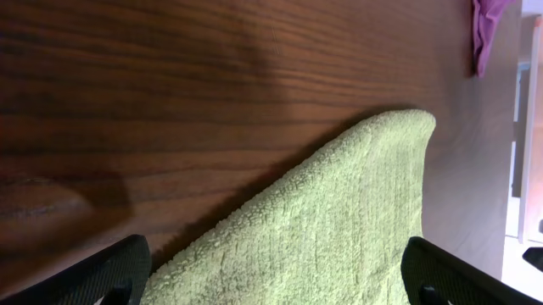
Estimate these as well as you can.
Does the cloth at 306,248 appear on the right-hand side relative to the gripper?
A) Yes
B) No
A
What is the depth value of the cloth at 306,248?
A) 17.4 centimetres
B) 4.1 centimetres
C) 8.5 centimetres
A
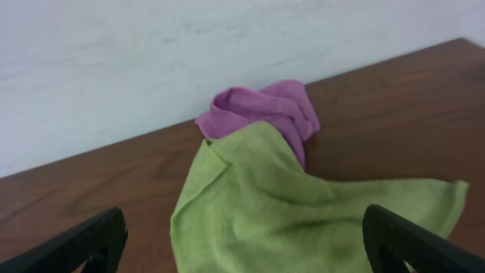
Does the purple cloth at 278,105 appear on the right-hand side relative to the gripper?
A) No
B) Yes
B
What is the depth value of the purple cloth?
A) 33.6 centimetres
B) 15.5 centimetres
A
